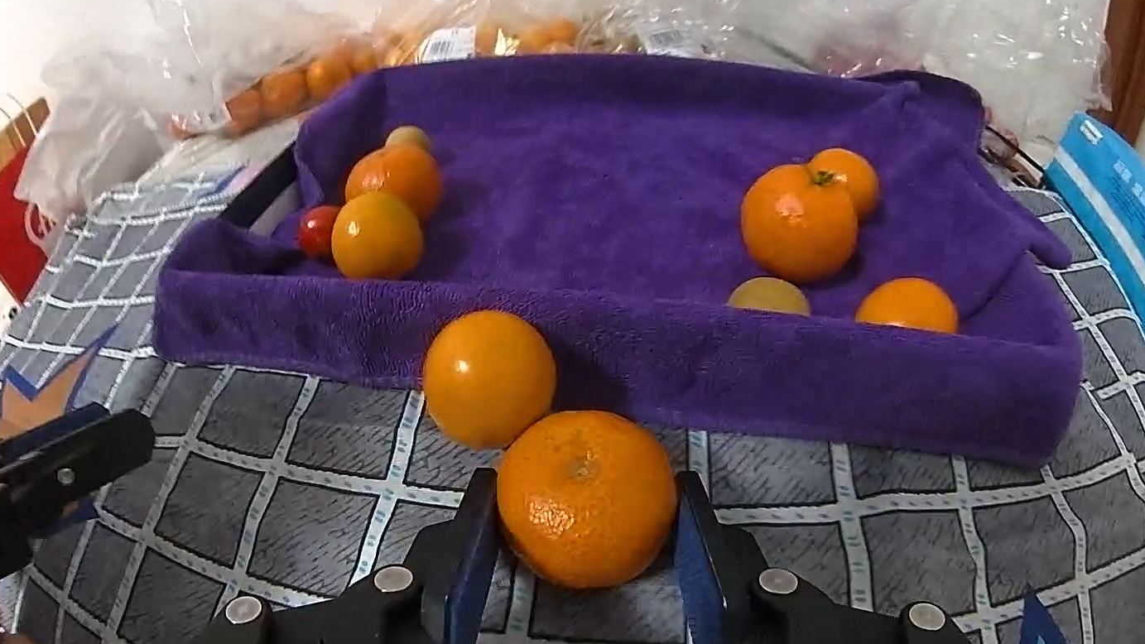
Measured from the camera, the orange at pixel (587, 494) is 9.9 cm away.
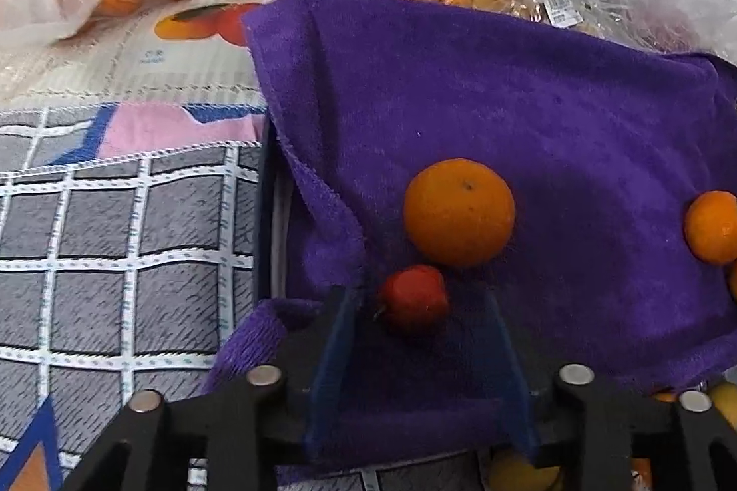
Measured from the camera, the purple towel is 23.0 cm away.
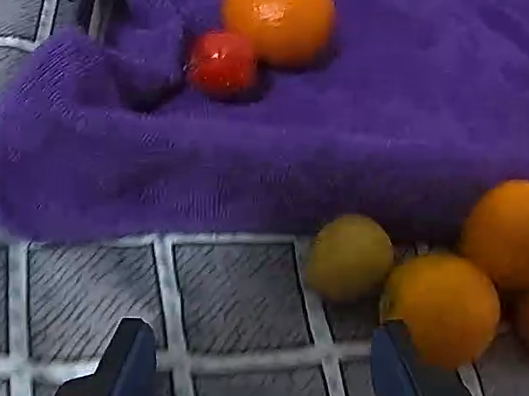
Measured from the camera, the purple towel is 21.1 cm away.
